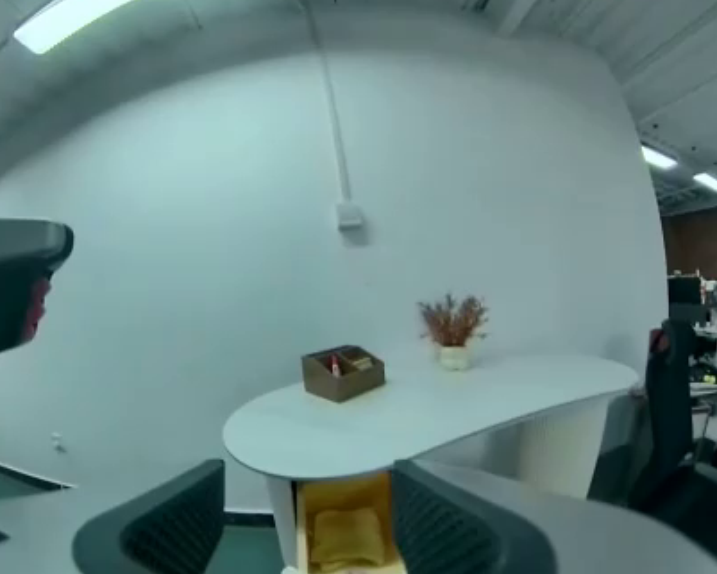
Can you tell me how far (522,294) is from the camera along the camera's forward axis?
112.2 centimetres

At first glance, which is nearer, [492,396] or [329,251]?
[492,396]

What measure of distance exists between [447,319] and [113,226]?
1.467 meters

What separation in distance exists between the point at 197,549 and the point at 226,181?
1.192 m

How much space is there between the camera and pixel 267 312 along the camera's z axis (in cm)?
98.6

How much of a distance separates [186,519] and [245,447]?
19.68 inches

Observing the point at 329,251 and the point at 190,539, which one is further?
the point at 329,251

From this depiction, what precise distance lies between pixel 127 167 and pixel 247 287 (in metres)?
0.864

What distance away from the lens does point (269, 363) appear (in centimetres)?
97.1

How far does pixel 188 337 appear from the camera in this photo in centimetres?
93.8

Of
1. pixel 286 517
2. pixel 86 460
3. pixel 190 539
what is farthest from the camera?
pixel 86 460

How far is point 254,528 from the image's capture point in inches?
36.90

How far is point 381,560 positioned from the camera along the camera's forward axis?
362 millimetres

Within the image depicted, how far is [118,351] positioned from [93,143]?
1112 mm

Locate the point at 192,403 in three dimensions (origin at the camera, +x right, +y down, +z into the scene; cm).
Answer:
(-68.9, 48.2, 91.7)

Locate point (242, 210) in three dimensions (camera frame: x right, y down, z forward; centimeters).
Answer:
(-45.0, -32.0, 100.3)

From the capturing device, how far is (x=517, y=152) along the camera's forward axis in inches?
46.21

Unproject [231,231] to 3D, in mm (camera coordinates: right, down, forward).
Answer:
(-493, -234, 992)

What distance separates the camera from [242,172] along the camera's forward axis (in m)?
1.013

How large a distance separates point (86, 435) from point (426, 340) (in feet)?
5.747

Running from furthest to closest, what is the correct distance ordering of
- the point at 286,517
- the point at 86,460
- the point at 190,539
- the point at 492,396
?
the point at 86,460 > the point at 492,396 > the point at 286,517 > the point at 190,539

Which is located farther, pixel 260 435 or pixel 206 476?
pixel 260 435

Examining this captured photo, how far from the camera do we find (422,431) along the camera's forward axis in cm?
50.0
